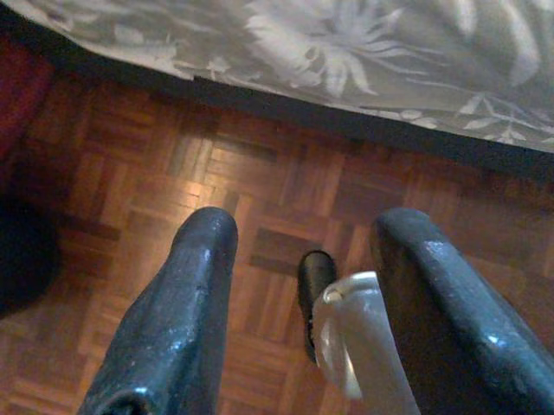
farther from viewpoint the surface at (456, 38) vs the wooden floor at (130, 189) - the wooden floor at (130, 189)
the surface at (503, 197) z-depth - 25 inches
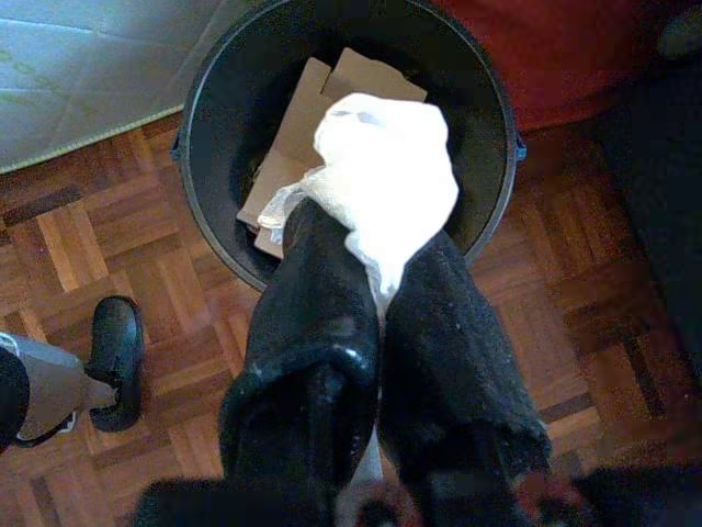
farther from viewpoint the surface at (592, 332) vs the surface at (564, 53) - the surface at (592, 332)
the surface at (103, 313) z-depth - 25 inches
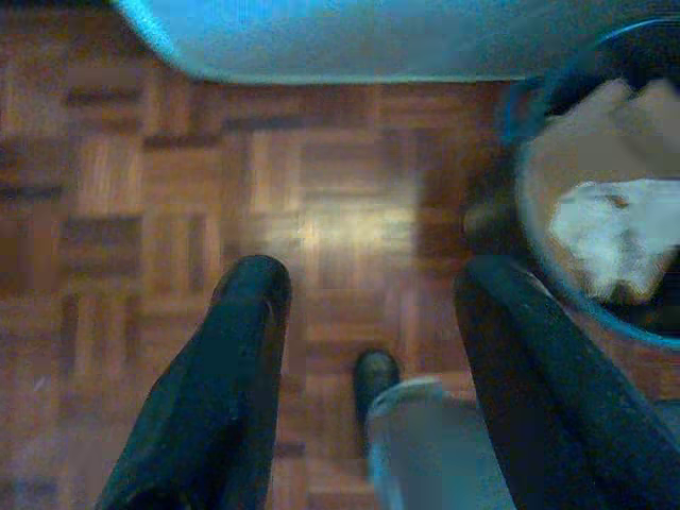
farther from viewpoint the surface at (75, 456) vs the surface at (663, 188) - the surface at (75, 456)
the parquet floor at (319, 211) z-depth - 25 inches
